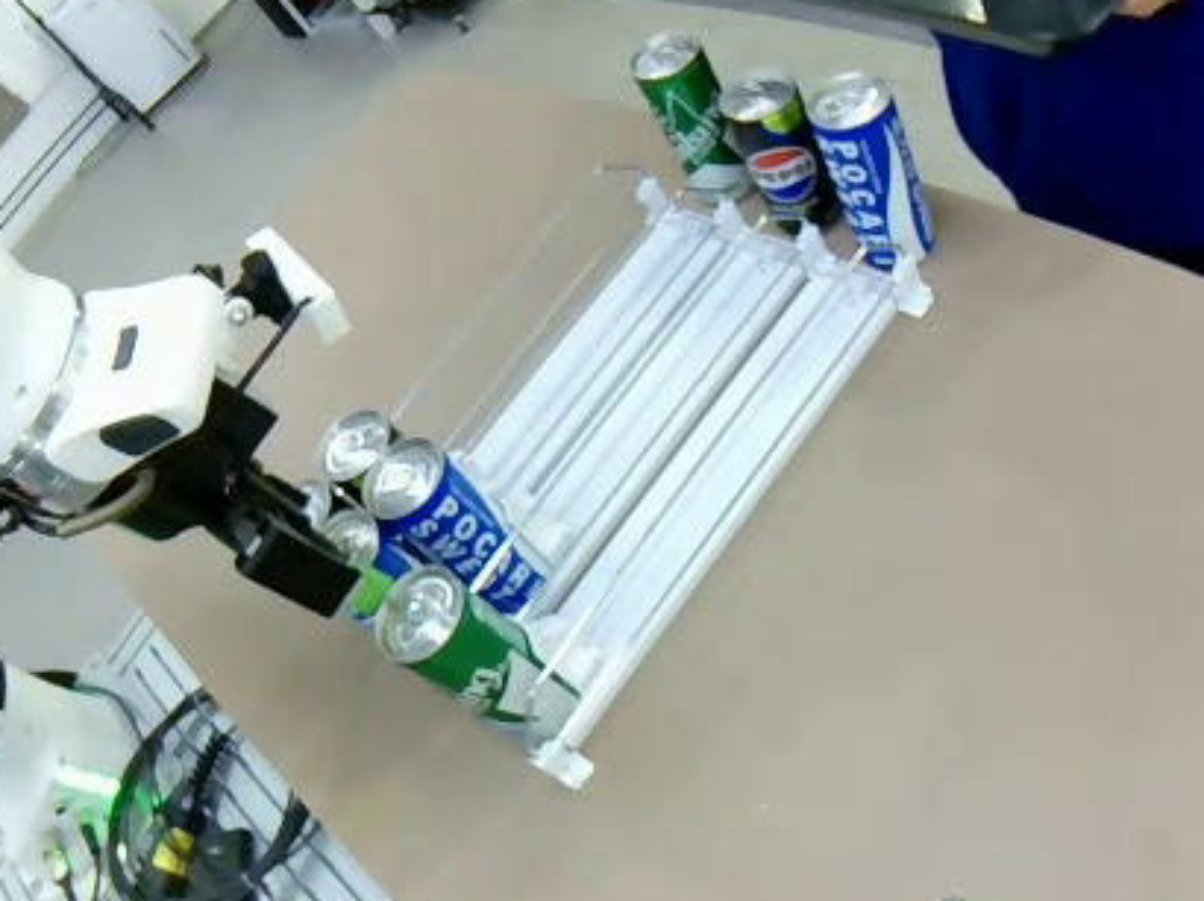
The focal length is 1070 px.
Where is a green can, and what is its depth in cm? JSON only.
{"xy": [439, 629], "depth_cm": 51.0}
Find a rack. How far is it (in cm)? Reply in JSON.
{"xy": [626, 435], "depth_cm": 69.2}
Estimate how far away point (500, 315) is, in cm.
79.9
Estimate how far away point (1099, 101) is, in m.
0.692
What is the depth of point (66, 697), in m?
0.917
